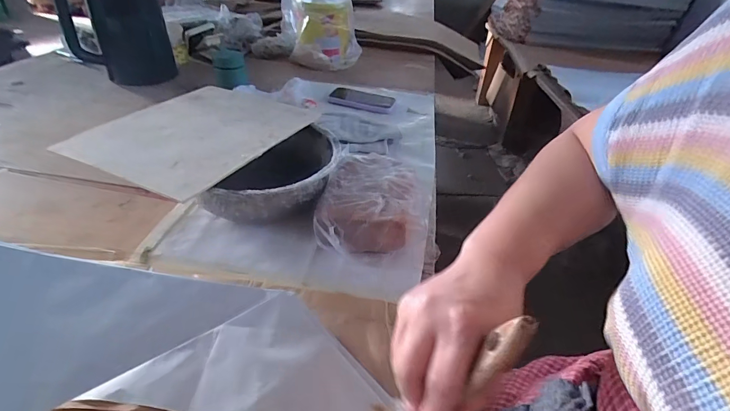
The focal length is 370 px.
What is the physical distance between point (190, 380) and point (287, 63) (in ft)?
3.086

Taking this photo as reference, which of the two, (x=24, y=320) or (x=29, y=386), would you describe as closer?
(x=29, y=386)

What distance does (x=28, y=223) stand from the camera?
476 millimetres

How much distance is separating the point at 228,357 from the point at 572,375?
0.284 meters

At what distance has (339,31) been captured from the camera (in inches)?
39.14

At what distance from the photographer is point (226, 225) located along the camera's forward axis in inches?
19.15

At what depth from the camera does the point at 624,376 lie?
20.7 centimetres

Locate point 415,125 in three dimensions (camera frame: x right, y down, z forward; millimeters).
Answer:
(105, -165, 767)

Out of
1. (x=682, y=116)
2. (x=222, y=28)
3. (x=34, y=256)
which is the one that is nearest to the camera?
(x=682, y=116)

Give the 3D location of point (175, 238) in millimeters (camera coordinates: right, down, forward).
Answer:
(-238, 42, 465)

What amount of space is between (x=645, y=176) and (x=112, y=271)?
460 mm

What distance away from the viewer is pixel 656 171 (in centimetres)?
25.4

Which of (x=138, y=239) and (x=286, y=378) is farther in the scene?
(x=138, y=239)

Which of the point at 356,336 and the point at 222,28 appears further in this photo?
the point at 222,28

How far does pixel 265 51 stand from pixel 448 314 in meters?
1.113

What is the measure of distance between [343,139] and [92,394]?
505mm

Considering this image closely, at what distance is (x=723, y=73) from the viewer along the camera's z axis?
0.677ft

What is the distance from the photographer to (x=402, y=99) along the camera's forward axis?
0.885 metres

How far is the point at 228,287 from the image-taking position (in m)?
0.374

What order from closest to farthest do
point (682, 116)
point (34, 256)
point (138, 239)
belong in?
point (682, 116) → point (34, 256) → point (138, 239)

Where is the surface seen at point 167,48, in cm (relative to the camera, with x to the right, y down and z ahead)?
(-48.0, -38.1, 89.9)

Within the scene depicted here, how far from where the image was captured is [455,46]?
1.684 meters

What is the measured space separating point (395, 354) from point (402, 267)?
8.10 inches
